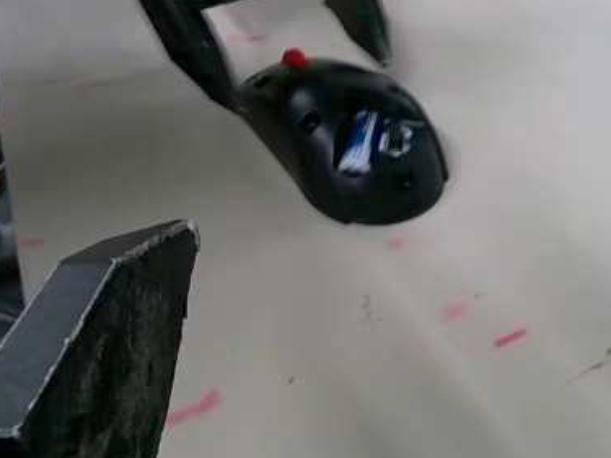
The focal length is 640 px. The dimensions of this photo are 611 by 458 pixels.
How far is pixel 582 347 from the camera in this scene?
196mm

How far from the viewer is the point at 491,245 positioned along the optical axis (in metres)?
0.23

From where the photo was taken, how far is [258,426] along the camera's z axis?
0.18m

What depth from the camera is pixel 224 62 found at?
26.8 centimetres

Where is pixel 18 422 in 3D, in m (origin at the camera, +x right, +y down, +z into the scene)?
(-0.025, 0.017, 0.058)

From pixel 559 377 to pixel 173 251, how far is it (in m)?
0.14

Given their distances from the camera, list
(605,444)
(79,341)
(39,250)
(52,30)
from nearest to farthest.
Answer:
(79,341) < (605,444) < (39,250) < (52,30)

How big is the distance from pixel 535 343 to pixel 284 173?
0.12 m

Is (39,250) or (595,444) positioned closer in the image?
(595,444)

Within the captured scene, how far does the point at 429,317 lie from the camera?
20.9 centimetres

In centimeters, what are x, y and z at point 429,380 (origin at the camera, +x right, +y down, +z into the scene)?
(3.7, 4.5, 19.2)

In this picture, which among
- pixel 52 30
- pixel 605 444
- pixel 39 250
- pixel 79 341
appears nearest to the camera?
pixel 79 341

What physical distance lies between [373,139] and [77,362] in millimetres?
186

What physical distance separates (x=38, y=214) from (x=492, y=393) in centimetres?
18.2

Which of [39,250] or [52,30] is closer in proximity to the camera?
[39,250]

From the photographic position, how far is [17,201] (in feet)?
0.86

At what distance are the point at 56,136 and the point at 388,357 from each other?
0.611ft

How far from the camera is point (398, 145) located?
23.8 centimetres

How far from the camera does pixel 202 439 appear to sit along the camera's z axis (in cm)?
18.3

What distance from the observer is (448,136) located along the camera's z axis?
0.28m

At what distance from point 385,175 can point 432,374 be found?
0.254 feet

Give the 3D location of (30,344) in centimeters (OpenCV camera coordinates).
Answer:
(-2.7, 1.1, 6.5)
